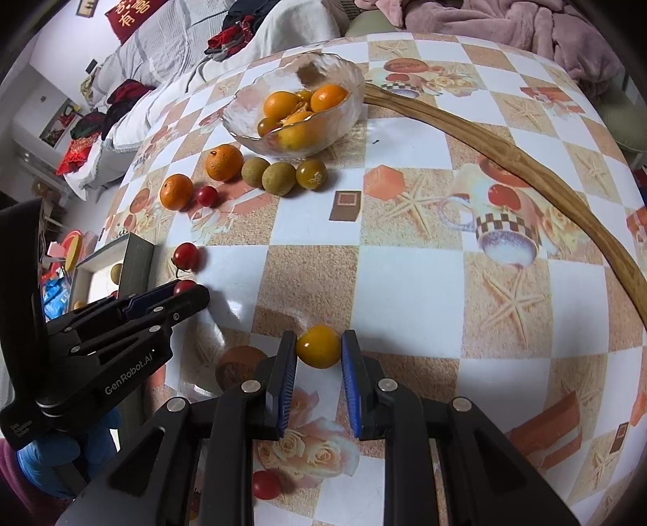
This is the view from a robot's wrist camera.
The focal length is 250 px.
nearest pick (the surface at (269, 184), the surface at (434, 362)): The surface at (434, 362).
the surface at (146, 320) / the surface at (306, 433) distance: 11.7 centimeters.
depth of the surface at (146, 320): 11.8 centimeters.
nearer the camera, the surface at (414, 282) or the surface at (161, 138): The surface at (414, 282).
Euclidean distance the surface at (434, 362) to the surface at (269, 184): 16.0 centimeters.
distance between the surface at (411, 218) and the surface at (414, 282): 4.3 centimeters.
